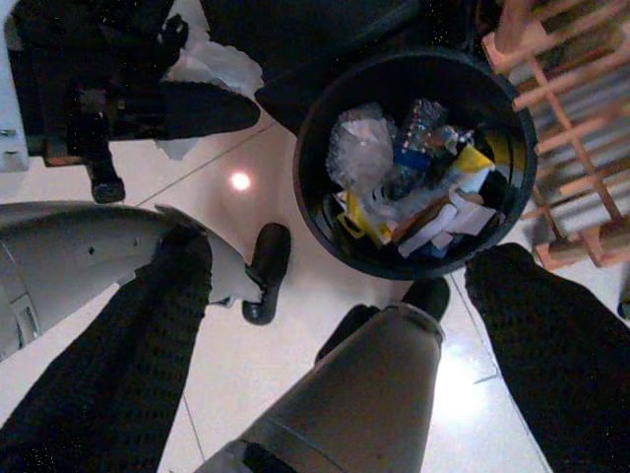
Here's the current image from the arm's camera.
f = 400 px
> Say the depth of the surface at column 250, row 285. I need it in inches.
23.6
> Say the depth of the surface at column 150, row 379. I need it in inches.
2.6
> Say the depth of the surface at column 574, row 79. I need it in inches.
12.8
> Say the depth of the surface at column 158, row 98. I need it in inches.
8.9
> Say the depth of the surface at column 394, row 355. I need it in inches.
7.9
